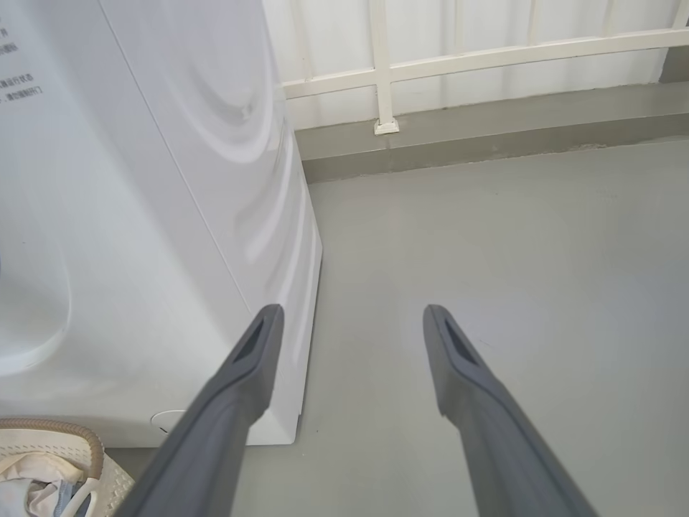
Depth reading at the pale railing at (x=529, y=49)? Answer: 84.8 cm
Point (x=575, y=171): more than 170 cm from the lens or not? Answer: no
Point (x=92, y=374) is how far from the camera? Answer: 34.0 cm
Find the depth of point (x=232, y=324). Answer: 30.7 cm
